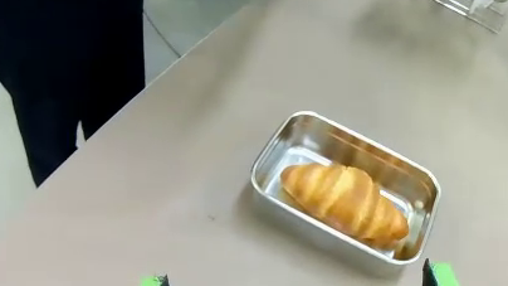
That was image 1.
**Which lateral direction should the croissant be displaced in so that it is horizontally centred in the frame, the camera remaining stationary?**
left

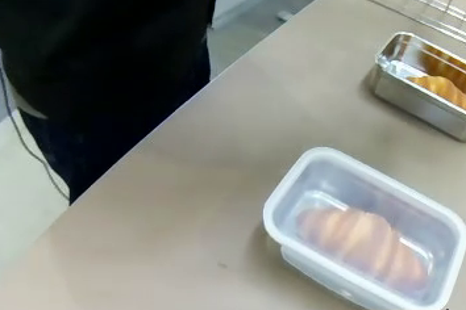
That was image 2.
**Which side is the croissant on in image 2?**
right

